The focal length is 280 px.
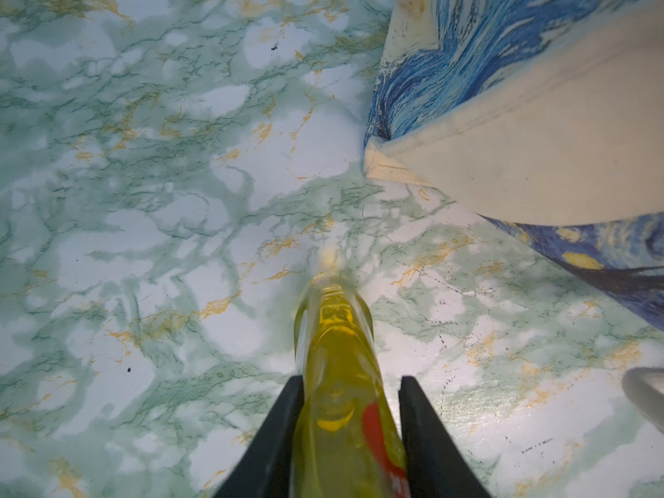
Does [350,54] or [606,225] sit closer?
[606,225]

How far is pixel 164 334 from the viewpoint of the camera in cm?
22.9

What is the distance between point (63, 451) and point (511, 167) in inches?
13.59

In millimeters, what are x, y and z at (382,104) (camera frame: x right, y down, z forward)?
(36, -97, 193)

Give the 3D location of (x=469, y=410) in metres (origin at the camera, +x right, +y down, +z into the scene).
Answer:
(0.113, 0.123, 0.227)

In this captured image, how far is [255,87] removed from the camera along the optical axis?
0.764 ft

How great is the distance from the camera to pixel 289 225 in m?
0.230

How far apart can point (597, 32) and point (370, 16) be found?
8.91 inches

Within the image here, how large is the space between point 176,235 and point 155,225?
0.019 metres

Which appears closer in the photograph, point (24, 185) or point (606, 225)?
point (606, 225)

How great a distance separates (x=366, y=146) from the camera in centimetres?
21.7

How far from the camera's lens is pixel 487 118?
3.82 inches

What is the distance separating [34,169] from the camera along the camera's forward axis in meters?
0.233

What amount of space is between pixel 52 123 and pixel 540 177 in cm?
34.1

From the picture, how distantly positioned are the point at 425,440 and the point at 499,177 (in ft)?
0.335

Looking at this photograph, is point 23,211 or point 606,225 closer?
point 606,225

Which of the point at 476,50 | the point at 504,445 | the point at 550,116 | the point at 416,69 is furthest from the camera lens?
the point at 504,445

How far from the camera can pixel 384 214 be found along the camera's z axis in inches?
9.05

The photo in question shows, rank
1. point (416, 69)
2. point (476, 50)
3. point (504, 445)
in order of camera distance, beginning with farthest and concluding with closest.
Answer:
1. point (504, 445)
2. point (416, 69)
3. point (476, 50)

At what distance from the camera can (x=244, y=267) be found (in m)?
0.230

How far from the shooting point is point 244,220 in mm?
231

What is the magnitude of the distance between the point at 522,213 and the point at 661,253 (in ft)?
0.154

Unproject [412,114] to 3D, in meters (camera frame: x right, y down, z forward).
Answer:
(0.050, -0.078, 0.165)
